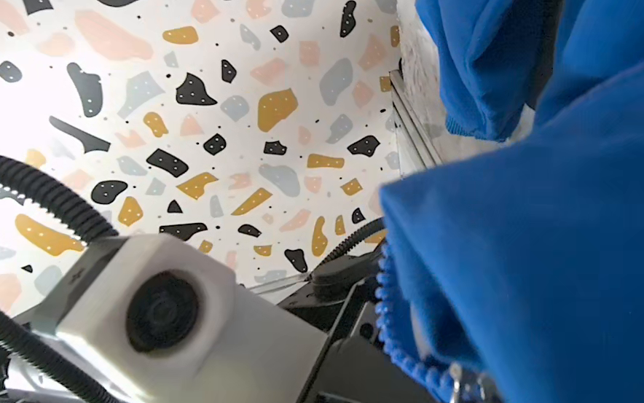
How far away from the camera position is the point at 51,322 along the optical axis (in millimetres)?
148

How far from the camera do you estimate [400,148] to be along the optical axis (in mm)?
651

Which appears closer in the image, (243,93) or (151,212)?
(243,93)

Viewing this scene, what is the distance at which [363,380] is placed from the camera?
15.7 cm

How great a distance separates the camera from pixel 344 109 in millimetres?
646

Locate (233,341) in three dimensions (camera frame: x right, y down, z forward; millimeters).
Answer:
(-25, 40, 171)

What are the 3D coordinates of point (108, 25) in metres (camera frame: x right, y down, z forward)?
(-0.214, -0.178, 0.577)

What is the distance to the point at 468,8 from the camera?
13.5 centimetres

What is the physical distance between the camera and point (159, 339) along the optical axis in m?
0.153

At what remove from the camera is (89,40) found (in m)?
0.585

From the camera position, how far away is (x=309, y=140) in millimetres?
667

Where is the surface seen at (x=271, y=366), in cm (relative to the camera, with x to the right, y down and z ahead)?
(-1.4, 5.1, 18.1)

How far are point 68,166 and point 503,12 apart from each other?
0.629 meters

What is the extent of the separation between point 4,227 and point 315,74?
0.398 metres

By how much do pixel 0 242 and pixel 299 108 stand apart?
1.241ft

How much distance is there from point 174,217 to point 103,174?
3.73 inches

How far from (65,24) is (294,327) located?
0.506 metres

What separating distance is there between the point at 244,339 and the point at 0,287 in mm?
672

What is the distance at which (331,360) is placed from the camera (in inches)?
6.87
